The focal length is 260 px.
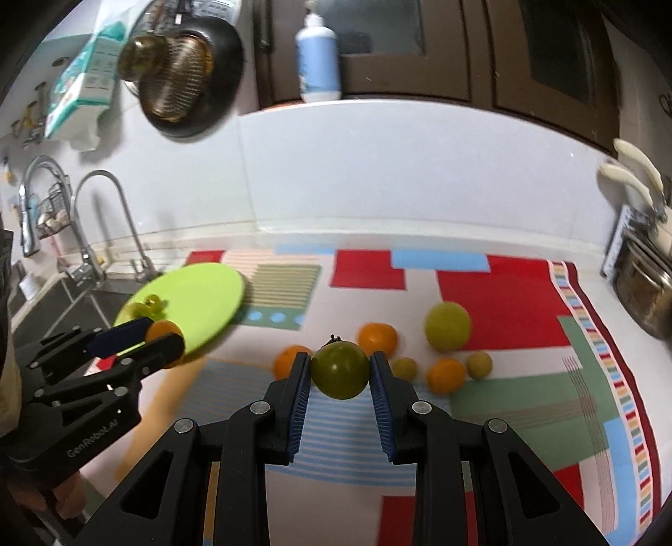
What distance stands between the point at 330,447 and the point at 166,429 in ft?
0.524

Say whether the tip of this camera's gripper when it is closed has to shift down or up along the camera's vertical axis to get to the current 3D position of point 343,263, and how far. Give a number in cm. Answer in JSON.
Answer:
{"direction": "up", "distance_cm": 7.5}

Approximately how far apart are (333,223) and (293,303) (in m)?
0.154

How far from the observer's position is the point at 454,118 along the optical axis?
0.911ft

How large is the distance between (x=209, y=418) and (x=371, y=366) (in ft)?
0.599

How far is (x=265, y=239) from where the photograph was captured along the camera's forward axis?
0.424m

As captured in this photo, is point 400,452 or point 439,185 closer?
point 400,452

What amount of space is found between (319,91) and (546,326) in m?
0.448

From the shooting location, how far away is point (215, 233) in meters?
0.441

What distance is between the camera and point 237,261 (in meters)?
0.414

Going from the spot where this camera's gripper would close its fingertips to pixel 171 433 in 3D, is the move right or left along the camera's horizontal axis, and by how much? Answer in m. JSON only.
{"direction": "left", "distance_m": 0.050}

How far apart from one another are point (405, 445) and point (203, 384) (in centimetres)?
23.6

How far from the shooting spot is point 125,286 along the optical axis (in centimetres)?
43.2

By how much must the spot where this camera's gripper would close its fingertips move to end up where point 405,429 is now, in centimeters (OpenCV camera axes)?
(1.8, 0.5, -6.2)

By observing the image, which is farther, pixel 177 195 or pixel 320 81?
pixel 177 195

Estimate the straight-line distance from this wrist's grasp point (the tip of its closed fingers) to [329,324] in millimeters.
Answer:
166

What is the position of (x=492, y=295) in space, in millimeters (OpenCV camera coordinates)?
(207, 9, 308)

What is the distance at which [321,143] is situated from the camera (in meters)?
0.332

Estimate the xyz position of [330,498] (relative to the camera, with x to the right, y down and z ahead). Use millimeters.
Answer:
(-7, 151, 142)

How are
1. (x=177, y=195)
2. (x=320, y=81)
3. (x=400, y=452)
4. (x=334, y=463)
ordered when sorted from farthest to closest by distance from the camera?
(x=177, y=195) > (x=320, y=81) > (x=334, y=463) > (x=400, y=452)

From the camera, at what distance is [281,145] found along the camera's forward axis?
13.35 inches

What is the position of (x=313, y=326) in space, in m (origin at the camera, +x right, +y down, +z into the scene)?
(-0.031, 0.043, 0.295)

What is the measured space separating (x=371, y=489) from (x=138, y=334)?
0.673ft

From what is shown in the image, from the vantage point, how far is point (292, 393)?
82 millimetres

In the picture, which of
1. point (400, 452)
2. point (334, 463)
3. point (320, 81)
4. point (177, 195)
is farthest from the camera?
point (177, 195)

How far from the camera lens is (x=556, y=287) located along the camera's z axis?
12.18 inches

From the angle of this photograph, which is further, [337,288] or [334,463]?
[337,288]
